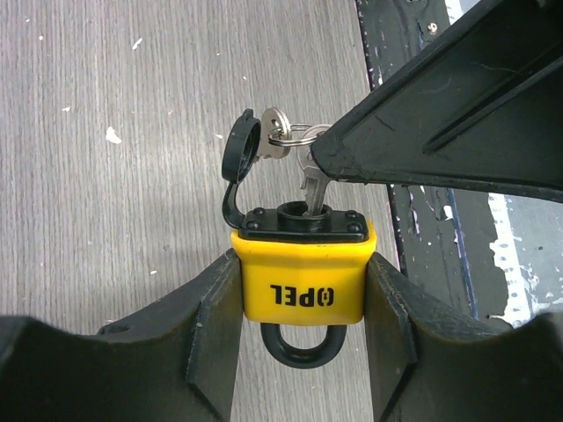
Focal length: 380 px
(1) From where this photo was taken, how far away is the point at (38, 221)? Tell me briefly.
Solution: Somewhere near 20.7 cm.
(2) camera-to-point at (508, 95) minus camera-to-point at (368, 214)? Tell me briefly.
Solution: Close to -18.5 cm.
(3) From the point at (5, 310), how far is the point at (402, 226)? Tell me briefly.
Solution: About 25.1 cm, straight-line.
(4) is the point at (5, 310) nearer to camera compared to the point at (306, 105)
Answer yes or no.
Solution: Yes.
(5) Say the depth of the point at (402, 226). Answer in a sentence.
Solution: Its depth is about 29.1 cm.
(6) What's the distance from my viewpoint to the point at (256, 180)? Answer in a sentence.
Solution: Its depth is about 25.6 cm.
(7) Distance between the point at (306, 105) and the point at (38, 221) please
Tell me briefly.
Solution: ~18.5 cm
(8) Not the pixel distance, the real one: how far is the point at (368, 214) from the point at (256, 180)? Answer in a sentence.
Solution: It's about 8.9 cm.
